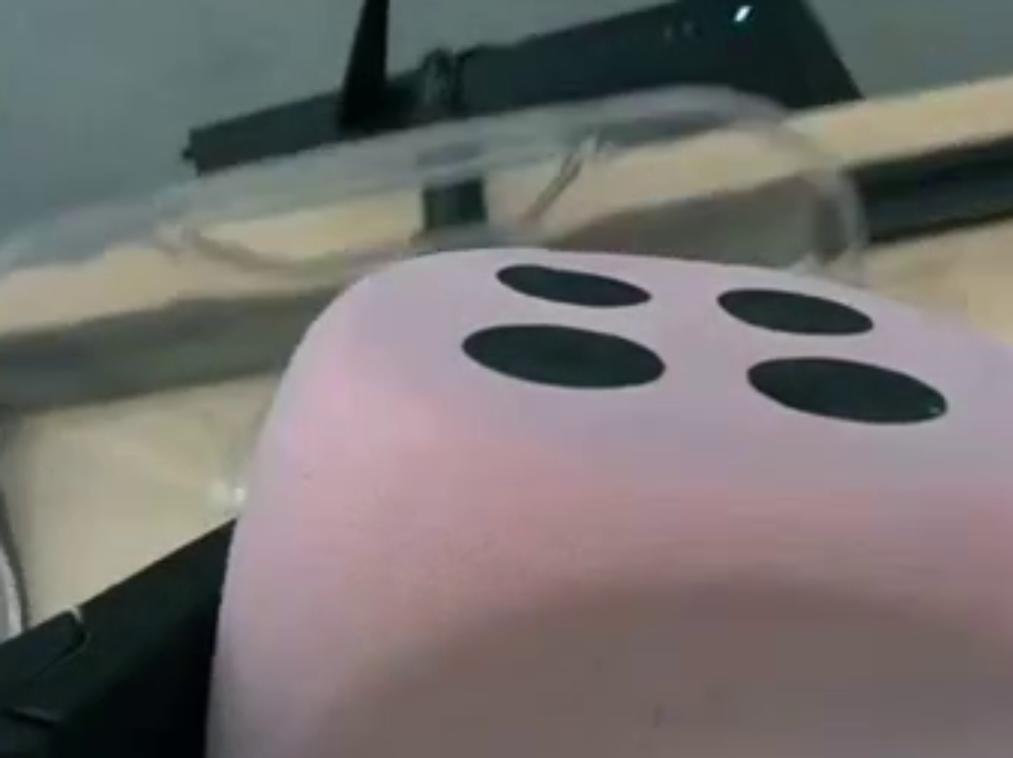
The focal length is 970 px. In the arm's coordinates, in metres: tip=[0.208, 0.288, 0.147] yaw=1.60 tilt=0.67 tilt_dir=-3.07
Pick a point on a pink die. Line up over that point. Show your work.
Pink die: pixel (690, 603)
Where the gripper would land: (680, 535)
Offset right in the picture: about -0.001 m
Offset up in the picture: about -0.011 m
Picture right, in the arm's axes = (cos(yaw), sin(yaw)) = (cos(1.60), sin(1.60)) = (-0.029, 1.000)
Picture up, in the arm's axes = (-sin(yaw), cos(yaw)) = (-1.000, -0.029)
Move = offset right * picture right + offset up * picture up = -0.001 * (-0.029, 1.000) + (-0.011) * (-1.000, -0.029) = (0.011, -0.001) m
New position = tip + move = (0.208, 0.288) + (0.011, -0.001) = (0.219, 0.287) m
Length of the move = sqrt(0.011^2 + (-0.001)^2) = 0.011 m
Already lined up (within 0.02 m)? 0.011 < 0.02, so yes
